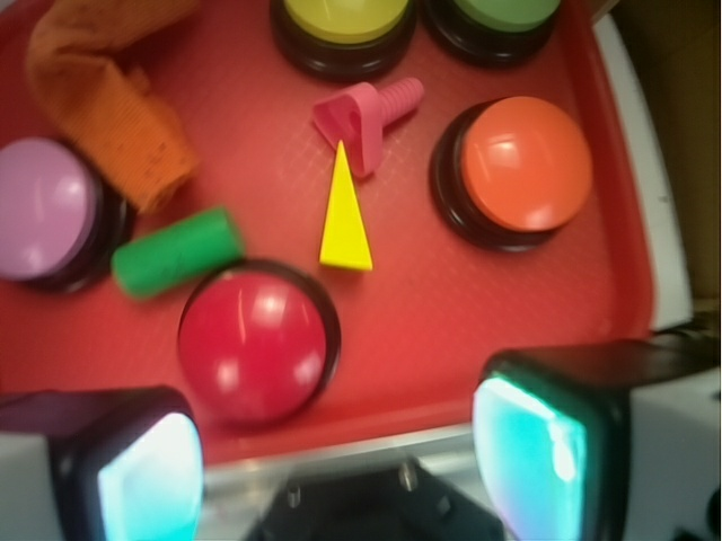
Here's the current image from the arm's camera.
What is the distance between the camera and the spot at pixel (287, 442)? (in cm) -> around 19.7 centimeters
how far away is the spot at pixel (505, 223) from the camera in this shot
(in cm) -> around 19.0 centimeters
How much is the distance from the spot at pixel (371, 306) to the spot at pixel (505, 223)? (in cm) -> around 8.3 centimeters
